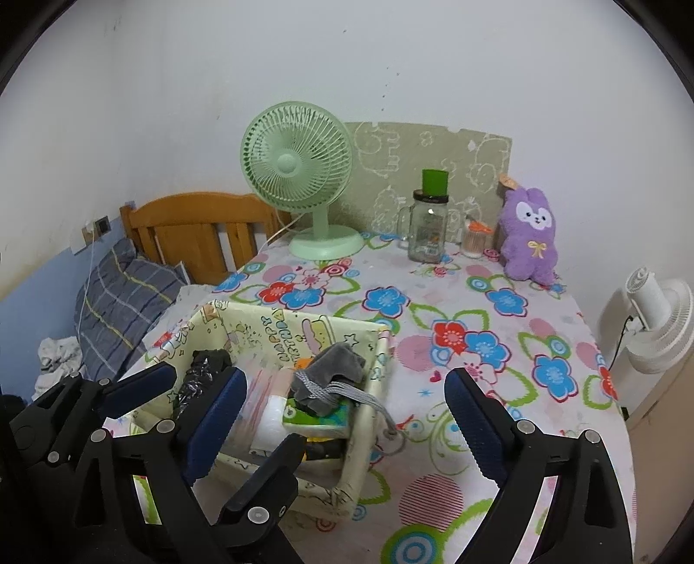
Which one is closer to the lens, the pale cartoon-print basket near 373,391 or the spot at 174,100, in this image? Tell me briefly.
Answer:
Looks like the pale cartoon-print basket near 373,391.
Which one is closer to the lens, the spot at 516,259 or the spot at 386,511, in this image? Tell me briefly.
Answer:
Looks like the spot at 386,511.
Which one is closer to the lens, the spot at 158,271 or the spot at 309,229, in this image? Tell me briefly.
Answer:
Looks like the spot at 309,229.
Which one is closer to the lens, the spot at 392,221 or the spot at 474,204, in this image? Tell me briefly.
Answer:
Looks like the spot at 474,204.
